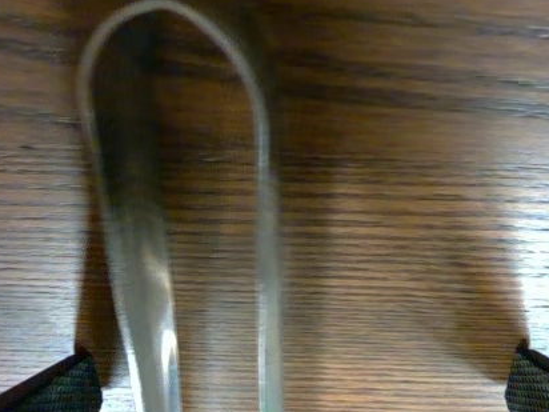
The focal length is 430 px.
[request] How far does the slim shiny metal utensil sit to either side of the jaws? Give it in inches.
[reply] 1.1 in to the left.
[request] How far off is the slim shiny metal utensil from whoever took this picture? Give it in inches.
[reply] 2.6 in.
